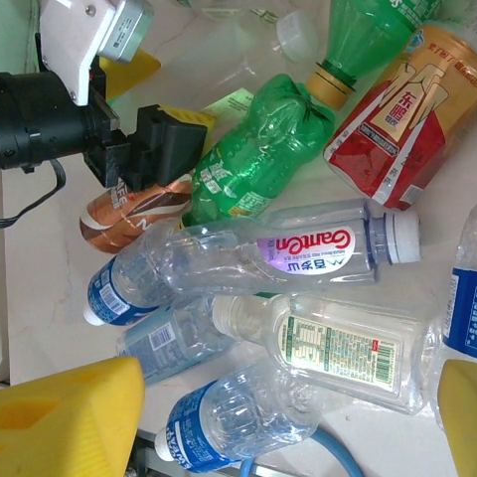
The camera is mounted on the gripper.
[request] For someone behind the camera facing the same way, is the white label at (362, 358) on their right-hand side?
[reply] Yes
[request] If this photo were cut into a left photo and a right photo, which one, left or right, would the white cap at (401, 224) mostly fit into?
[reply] Right
